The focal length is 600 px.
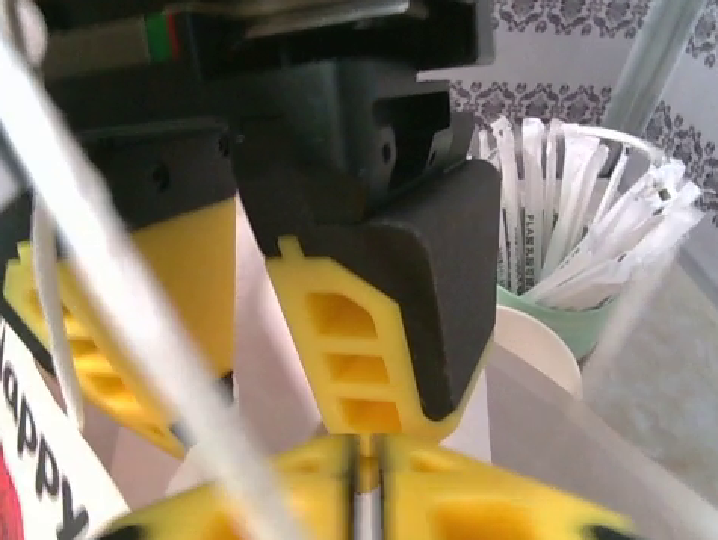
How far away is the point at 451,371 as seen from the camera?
0.095 meters

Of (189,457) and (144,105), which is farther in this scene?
(189,457)

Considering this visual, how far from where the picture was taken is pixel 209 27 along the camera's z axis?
3.13 inches

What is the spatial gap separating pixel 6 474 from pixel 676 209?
1.051ft

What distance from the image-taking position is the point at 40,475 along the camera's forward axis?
138 millimetres

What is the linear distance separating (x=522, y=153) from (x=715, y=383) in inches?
12.03

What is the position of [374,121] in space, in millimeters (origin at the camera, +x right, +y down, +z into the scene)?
(2, -19, 77)

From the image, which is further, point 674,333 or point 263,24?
point 674,333

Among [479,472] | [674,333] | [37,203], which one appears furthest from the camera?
[674,333]

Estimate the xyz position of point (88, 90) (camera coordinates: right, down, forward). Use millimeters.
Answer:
(-41, -27, 88)

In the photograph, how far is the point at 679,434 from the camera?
489 millimetres

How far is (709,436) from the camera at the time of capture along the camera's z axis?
1.610 feet

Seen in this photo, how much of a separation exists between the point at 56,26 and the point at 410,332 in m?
0.073

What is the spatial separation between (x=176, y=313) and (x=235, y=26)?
0.070m

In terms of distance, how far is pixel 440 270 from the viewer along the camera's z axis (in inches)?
3.40

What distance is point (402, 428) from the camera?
10.5 centimetres

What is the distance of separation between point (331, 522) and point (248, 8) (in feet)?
0.215

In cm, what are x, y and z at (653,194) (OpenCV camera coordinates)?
(16.7, -4.3, 33.1)

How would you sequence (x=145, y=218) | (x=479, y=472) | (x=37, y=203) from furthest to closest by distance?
(x=145, y=218), (x=37, y=203), (x=479, y=472)

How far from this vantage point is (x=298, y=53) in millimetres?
85

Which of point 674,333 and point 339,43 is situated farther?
point 674,333

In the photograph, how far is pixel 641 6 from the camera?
668 mm

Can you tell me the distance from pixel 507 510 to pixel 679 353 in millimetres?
563
